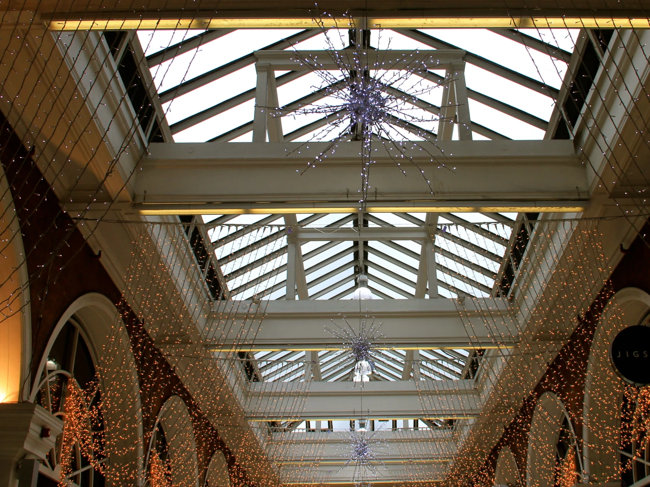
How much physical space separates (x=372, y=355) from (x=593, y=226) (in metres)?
6.76

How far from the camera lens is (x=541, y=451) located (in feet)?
41.5

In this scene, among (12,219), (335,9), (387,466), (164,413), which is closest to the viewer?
(335,9)

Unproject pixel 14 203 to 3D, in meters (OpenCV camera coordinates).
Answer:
(-2.61, -0.34, 6.21)

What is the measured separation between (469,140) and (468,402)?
26.1ft

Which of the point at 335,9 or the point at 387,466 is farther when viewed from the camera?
the point at 387,466

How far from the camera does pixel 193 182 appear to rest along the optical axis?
7126mm

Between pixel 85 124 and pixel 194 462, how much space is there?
28.2 feet

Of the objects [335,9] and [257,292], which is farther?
[257,292]

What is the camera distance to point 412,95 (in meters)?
5.07

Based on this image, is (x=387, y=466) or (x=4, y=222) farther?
(x=387, y=466)

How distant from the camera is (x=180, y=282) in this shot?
9.21 metres

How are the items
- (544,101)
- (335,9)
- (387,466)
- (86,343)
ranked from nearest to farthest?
(335,9), (544,101), (86,343), (387,466)

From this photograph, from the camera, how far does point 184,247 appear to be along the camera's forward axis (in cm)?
899

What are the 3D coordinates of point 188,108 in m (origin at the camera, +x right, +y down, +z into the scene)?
(-1.51, -1.49, 8.07)

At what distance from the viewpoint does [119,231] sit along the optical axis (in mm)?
7911

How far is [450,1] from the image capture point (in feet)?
15.3

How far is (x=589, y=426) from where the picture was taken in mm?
9849

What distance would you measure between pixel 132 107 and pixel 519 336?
18.6ft

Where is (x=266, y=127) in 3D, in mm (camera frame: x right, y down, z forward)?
(-583, -1165, 7257)

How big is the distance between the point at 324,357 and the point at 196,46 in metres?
10.1

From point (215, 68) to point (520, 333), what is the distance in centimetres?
521

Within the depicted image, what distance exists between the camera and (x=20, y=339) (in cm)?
643
